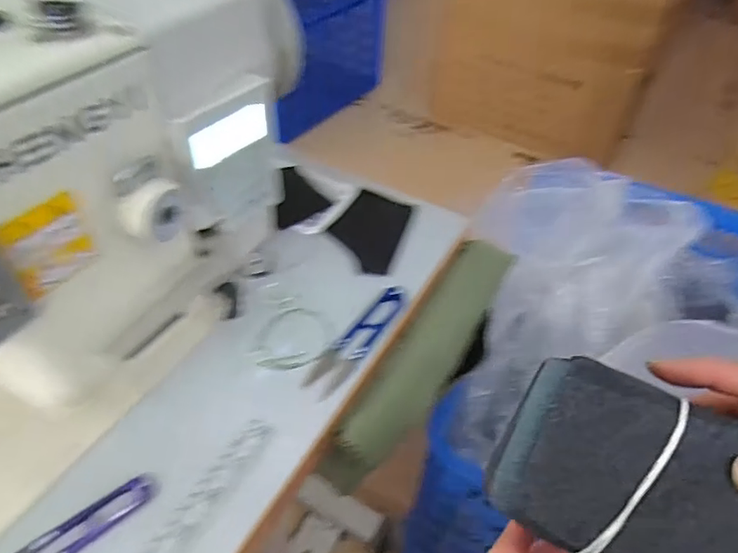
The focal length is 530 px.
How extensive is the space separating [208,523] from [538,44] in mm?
1864

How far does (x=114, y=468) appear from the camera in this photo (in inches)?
13.68

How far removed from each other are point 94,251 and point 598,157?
5.949 feet

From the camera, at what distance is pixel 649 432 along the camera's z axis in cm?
19.7

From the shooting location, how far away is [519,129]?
6.417 ft

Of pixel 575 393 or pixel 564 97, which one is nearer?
pixel 575 393

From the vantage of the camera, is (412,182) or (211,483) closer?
(211,483)

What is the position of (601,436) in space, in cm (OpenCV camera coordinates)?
(8.8, 6.1, 20.1)

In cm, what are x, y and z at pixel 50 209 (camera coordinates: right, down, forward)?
(-17.3, -3.6, 28.9)

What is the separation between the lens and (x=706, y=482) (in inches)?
7.49

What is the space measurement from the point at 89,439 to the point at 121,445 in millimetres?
23

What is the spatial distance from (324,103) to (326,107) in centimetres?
1.7

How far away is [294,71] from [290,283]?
17.6 cm

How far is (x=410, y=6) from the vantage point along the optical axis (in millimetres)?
1937

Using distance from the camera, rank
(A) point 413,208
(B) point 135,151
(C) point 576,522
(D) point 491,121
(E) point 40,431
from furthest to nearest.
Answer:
(D) point 491,121 > (A) point 413,208 > (E) point 40,431 > (B) point 135,151 > (C) point 576,522

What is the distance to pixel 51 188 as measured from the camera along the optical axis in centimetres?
28.4

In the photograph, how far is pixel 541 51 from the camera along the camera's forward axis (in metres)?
1.80

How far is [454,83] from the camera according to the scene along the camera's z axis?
6.586 feet

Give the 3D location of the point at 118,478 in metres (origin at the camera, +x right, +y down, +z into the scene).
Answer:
(-0.162, 0.131, 0.343)

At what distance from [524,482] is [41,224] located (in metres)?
0.27

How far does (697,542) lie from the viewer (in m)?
0.19

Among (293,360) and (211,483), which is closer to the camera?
(211,483)

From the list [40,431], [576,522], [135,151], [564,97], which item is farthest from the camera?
[564,97]
